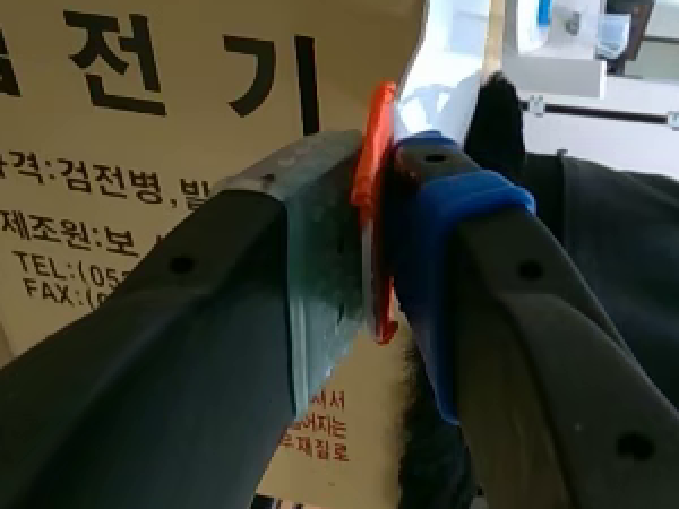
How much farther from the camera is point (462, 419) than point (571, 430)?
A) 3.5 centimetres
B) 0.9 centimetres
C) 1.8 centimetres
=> A)
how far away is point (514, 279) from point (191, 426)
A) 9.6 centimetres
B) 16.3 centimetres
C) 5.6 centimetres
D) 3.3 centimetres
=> D)
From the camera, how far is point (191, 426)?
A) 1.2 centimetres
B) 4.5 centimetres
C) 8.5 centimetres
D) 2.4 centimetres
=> C)
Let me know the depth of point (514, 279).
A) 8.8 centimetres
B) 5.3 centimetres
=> A)
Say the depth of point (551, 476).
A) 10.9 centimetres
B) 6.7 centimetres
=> B)
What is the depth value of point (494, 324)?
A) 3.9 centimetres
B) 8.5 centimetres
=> B)
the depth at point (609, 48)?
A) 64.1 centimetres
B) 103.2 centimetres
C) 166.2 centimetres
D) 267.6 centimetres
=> D)
